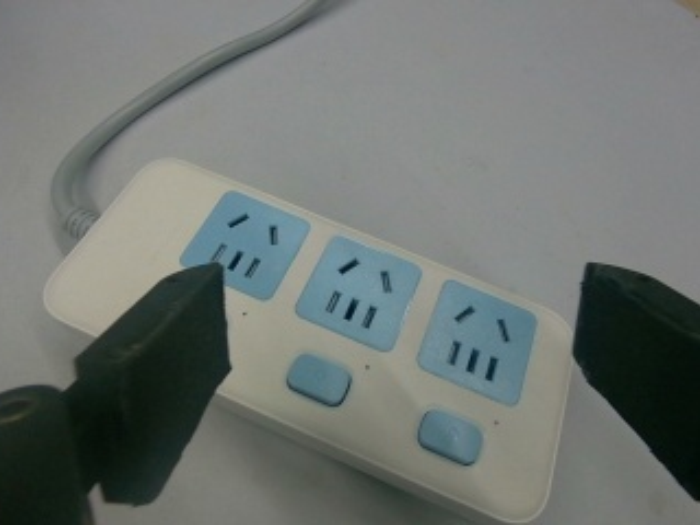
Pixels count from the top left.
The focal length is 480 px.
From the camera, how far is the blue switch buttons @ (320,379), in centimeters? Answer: 14.2 centimeters
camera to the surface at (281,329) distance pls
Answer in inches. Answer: 5.9 inches
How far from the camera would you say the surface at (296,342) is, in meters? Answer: 0.147 meters
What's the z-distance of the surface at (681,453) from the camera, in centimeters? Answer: 7.0 centimeters
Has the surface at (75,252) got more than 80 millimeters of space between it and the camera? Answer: Yep
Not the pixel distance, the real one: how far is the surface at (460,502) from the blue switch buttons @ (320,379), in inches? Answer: 2.0 inches
